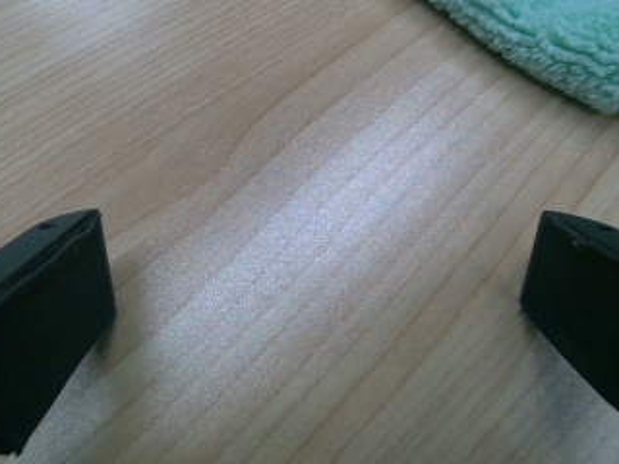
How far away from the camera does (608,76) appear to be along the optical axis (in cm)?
11.2

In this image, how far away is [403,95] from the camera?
0.397ft

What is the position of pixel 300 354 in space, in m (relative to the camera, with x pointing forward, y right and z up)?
(0.092, -0.002, -0.027)

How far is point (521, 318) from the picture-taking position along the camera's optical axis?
0.321 feet

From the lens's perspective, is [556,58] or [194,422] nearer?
[194,422]

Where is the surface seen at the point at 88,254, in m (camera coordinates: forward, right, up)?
(0.074, -0.040, -0.004)

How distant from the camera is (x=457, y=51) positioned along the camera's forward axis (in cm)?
12.8

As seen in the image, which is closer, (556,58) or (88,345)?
(88,345)

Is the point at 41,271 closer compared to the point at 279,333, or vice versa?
the point at 41,271

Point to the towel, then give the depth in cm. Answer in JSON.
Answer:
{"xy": [579, 43], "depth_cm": 11.4}

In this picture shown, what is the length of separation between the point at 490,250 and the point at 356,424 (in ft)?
0.170

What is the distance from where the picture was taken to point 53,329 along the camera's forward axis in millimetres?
65

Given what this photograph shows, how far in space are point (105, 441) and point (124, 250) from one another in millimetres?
42

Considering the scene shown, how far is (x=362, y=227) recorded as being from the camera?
10.4cm

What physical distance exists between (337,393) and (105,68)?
109 millimetres

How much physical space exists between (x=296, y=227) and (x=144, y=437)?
0.057m

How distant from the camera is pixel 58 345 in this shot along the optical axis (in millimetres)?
66

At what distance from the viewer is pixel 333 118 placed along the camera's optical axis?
0.117m
